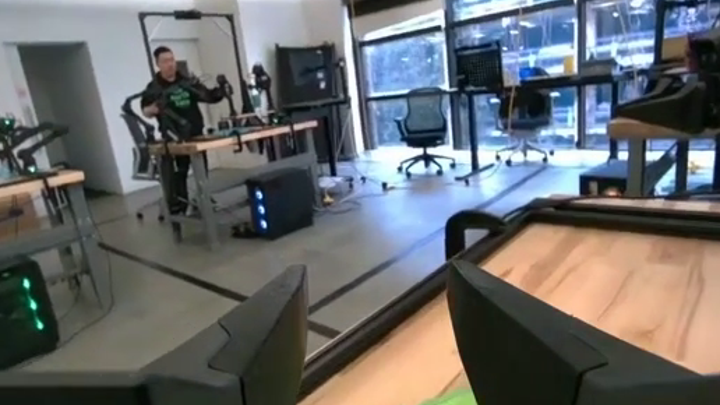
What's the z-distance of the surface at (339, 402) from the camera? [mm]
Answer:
393 mm
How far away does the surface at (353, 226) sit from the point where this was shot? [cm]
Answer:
354.4 cm
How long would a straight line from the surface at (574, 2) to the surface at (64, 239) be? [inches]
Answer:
185.7 in
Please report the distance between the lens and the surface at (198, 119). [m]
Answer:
3.235 m
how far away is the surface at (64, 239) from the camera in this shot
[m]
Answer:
2.421 m
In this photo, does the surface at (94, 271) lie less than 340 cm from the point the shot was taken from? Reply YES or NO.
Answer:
YES
